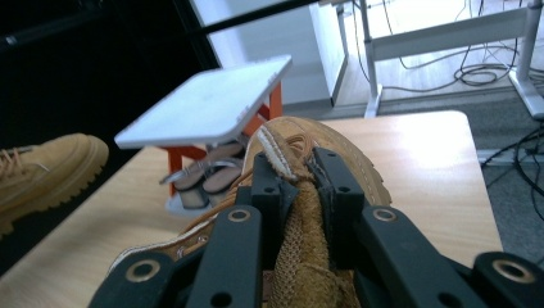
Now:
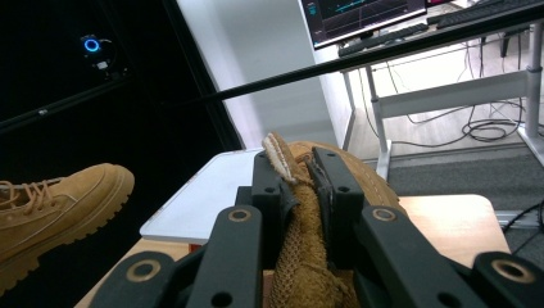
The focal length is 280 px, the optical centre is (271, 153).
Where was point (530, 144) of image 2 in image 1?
[519, 87]
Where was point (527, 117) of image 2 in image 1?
[520, 61]
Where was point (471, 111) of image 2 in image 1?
[465, 55]
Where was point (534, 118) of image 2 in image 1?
[526, 61]
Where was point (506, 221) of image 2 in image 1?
[484, 159]
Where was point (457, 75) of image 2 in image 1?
[456, 13]
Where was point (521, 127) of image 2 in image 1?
[512, 71]
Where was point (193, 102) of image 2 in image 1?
[176, 37]
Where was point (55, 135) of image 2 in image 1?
[29, 68]
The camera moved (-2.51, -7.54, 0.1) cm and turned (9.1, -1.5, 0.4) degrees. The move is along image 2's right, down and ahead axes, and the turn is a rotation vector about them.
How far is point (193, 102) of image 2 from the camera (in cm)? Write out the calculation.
In image 1: (176, 37)
Lens distortion: small
Without the rotation = (176, 37) rotated by (-9.1, 1.5, -0.4) degrees = (188, 88)
Parallax in y = 88 - 102 = -14 px
Pixels from centre = 88 - 153 = -65 px
Depth = (focal length · move down - pixels from centre · move ahead) / parallax = (280 · (-7.54) - (-65) · 0.1) / (-14) = (-2111.2 - (-6.5)) / (-14) = -2104.7 / (-14) = 150.3 cm
